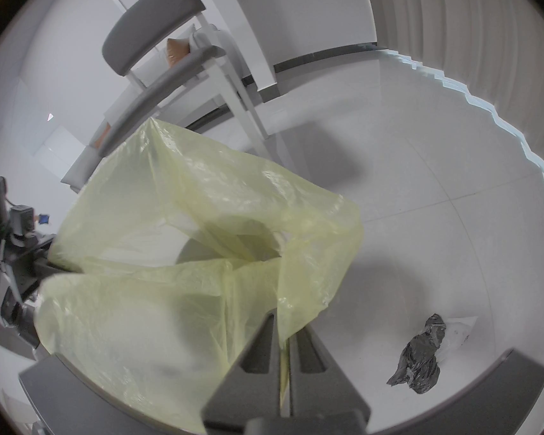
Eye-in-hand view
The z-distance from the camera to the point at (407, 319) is 25.1 cm.
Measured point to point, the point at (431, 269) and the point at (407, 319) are 13.1 cm apart.
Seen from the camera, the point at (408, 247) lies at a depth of 32.1 cm.
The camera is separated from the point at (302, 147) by 63.4 cm.
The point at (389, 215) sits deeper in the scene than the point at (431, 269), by 10.5 cm.
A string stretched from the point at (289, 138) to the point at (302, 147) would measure 10.8 cm.
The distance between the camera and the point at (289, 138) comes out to 69.9 cm.
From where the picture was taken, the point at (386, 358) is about 22.9 cm away.
